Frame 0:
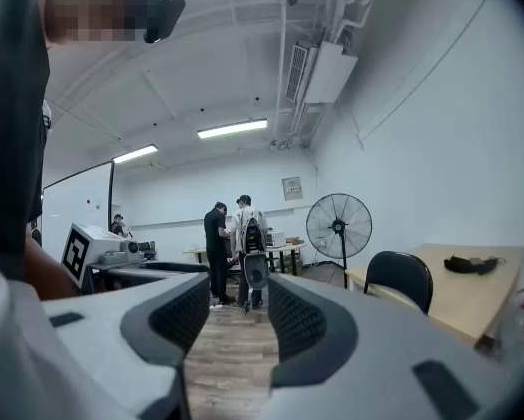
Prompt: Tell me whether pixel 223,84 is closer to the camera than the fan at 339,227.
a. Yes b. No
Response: b

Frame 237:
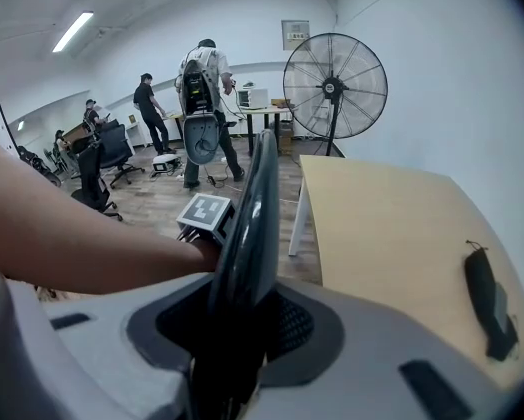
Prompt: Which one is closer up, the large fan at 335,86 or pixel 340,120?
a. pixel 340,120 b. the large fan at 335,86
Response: b

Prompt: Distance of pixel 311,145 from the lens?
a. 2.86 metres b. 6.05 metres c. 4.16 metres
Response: a

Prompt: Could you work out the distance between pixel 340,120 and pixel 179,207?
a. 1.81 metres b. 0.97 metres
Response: a

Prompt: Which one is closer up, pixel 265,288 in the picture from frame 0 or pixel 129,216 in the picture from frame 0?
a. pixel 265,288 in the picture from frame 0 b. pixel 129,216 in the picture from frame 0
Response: a

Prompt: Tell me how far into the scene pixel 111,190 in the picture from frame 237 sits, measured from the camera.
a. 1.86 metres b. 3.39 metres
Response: a

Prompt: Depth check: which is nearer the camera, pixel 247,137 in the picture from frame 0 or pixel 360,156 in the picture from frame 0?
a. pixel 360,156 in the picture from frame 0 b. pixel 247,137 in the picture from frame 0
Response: a

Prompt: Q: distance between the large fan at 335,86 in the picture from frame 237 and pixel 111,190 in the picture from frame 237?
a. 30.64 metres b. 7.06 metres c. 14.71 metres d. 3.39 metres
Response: d

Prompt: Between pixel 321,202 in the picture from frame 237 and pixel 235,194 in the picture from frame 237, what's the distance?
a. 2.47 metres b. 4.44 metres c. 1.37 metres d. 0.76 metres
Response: c

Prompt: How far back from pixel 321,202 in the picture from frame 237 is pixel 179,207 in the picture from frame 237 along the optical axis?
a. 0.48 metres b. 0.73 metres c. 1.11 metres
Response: c

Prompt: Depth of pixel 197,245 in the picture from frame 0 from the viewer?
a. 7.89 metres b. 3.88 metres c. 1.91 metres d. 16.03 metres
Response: b

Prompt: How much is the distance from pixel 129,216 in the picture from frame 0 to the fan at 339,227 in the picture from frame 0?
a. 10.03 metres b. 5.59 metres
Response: b

